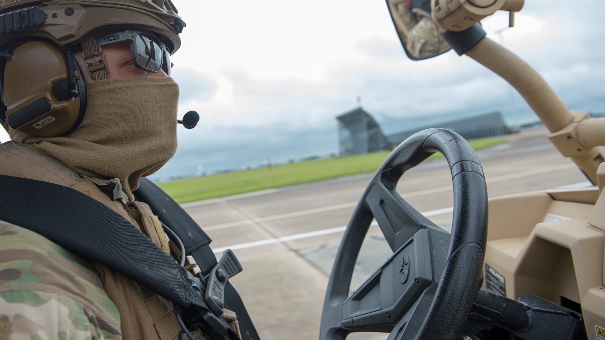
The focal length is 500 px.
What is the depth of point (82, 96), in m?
0.59
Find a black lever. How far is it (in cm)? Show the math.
Pixel: (220, 281)
Endpoints: (210, 311), (231, 251)
Apparent span = √((231 − 210)² + (311 − 251)²) = 64 px
True span ≈ 8.7 cm
Depth = focal length × true span ÷ apparent span = 500 × 8.7 ÷ 64 = 68.0 cm
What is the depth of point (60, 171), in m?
0.57
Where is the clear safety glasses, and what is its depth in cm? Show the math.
Pixel: (141, 49)
Endpoints: (105, 34), (170, 63)
Apparent span = √((170 − 105)² + (63 − 34)²) = 71 px
True span ≈ 9.1 cm
Depth = focal length × true span ÷ apparent span = 500 × 9.1 ÷ 71 = 64.1 cm
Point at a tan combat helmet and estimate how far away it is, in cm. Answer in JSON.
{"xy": [66, 17], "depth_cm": 59.8}
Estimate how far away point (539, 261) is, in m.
0.67
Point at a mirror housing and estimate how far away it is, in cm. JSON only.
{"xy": [413, 7], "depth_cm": 89.4}
